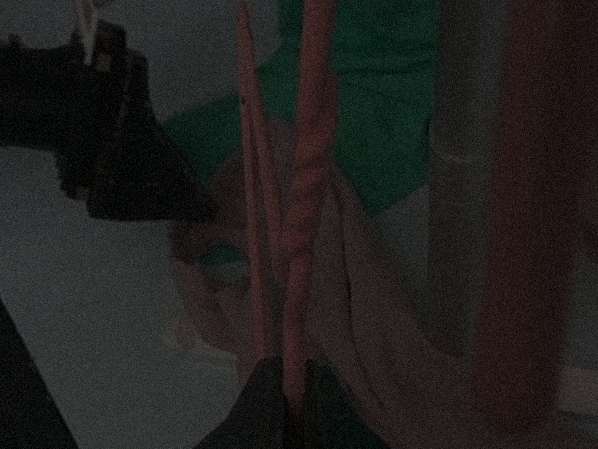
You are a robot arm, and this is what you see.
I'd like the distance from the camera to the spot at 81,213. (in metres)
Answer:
0.571 m
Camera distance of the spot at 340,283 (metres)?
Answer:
0.444 m
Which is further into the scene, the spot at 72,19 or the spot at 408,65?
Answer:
The spot at 72,19
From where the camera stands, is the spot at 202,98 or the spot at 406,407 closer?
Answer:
The spot at 406,407
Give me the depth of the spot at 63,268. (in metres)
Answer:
0.549 m
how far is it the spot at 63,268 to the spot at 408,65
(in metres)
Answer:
0.296 m
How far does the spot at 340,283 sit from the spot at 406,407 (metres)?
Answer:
0.086 m
